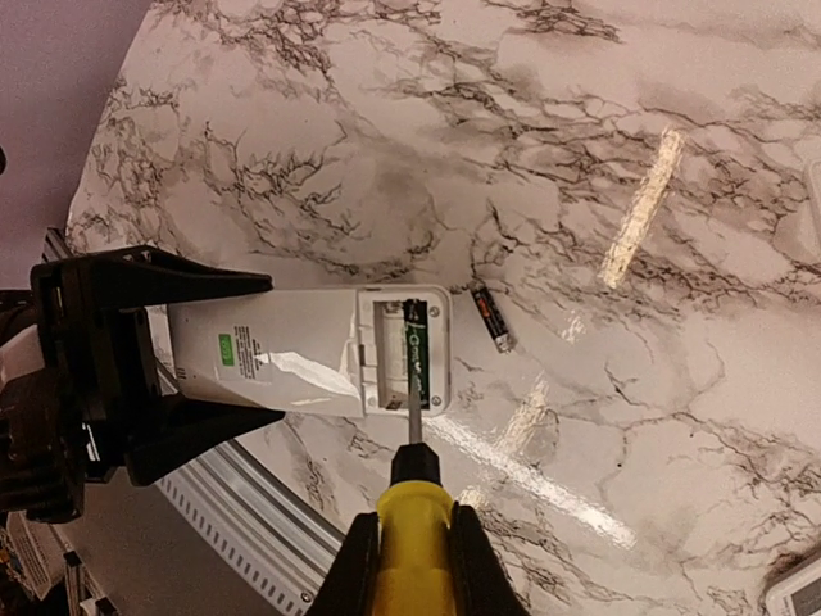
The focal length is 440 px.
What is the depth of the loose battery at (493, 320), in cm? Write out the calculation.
True size ≈ 4.0 cm
Edges: (477, 287), (508, 350)
Size in the image = √((508 - 477)² + (350 - 287)²) = 70 px
Depth = focal length · true size / size in the image = 440 · 4.0 / 70 = 25.1 cm
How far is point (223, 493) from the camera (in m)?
0.353
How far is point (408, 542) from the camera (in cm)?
8.1
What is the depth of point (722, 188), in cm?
19.2
